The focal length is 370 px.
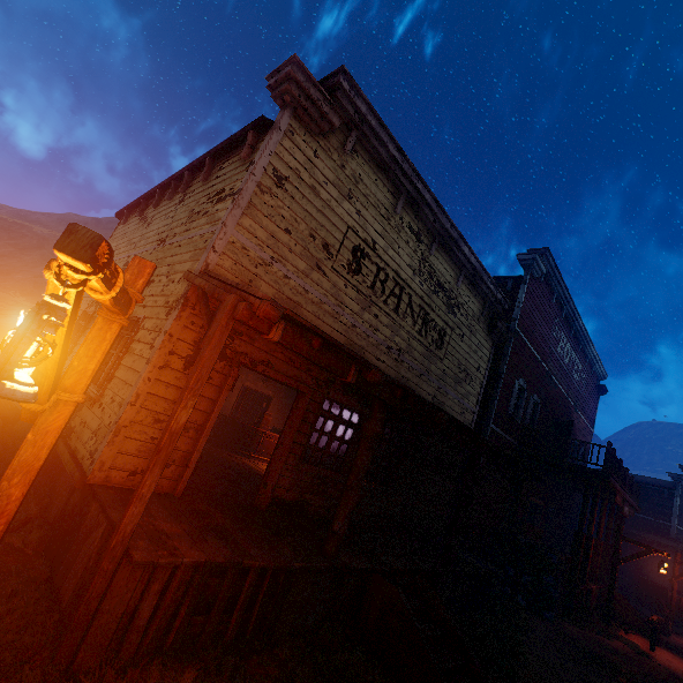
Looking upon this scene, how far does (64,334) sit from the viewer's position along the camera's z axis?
2141mm

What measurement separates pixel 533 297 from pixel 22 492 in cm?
1682

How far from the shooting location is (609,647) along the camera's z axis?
1053 cm

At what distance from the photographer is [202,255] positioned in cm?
579

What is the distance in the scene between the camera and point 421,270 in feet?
31.5

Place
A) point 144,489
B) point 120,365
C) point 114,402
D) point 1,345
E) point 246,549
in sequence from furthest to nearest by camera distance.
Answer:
point 120,365
point 114,402
point 246,549
point 144,489
point 1,345

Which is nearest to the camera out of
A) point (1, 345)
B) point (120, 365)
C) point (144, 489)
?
point (1, 345)

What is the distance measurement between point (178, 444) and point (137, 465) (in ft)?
1.88

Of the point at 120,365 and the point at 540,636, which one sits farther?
the point at 540,636

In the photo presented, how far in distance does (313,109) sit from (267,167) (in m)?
1.47

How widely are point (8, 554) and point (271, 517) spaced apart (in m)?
3.41

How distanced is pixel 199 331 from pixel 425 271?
20.3 feet

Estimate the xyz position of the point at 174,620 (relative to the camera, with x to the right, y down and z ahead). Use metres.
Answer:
(-1.78, 2.97, 4.06)

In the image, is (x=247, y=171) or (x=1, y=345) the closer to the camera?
(x=1, y=345)

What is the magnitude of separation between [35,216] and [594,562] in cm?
6150

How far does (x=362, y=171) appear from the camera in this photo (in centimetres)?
781

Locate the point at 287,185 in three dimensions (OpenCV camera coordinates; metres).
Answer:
(-0.95, -2.82, 6.58)

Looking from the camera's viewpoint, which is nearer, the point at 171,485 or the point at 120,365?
the point at 171,485

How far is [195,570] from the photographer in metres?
4.29

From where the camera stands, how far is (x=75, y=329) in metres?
10.1

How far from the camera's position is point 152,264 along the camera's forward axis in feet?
9.68

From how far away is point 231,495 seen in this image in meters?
6.92

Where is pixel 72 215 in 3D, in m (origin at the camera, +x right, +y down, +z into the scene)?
(-35.30, -16.71, 48.73)
